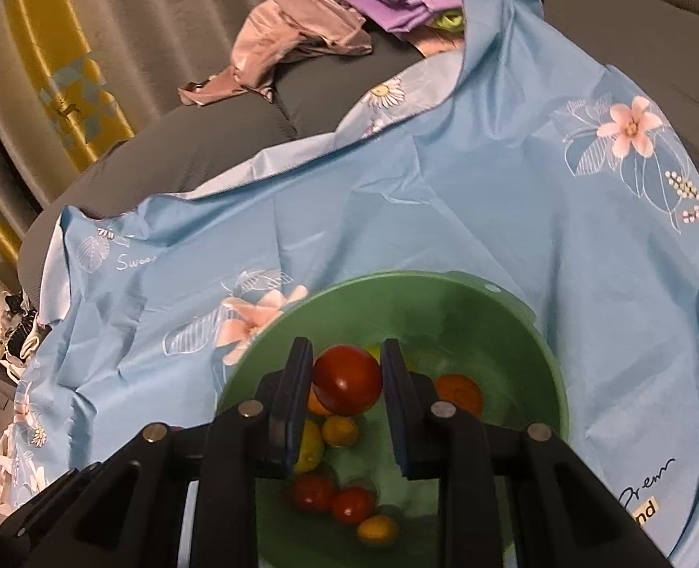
<question>Could you figure out which of the spot at column 318, row 226 and the spot at column 281, row 156 is farther away?</question>
<answer>The spot at column 281, row 156</answer>
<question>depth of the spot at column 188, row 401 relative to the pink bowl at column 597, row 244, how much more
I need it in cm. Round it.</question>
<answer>No pink bowl visible</answer>
<question>Does the photo show a green bowl? Reply YES or NO.</question>
<answer>YES</answer>
<question>Which sits further from the lens, the spot at column 106, row 410 or the spot at column 310, row 168?</question>
<answer>The spot at column 310, row 168</answer>
